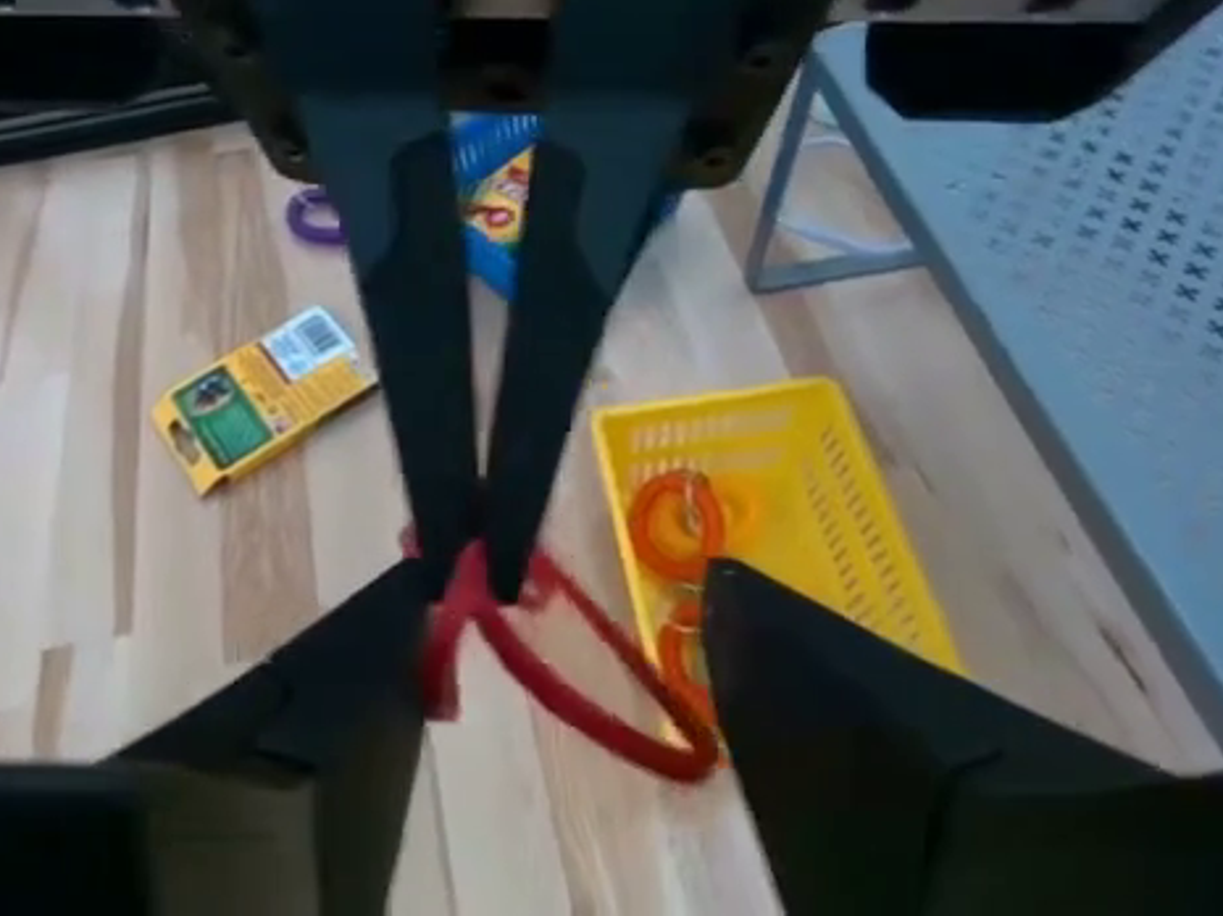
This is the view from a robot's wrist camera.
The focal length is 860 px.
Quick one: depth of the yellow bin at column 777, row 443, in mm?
The camera is 408 millimetres from the yellow bin at column 777, row 443.
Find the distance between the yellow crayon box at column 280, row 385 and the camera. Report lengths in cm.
Somewhere near 46.8 centimetres.
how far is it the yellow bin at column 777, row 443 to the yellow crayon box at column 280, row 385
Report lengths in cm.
About 26.2 centimetres, straight-line.
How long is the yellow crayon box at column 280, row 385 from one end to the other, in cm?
About 11.2 centimetres, I think.
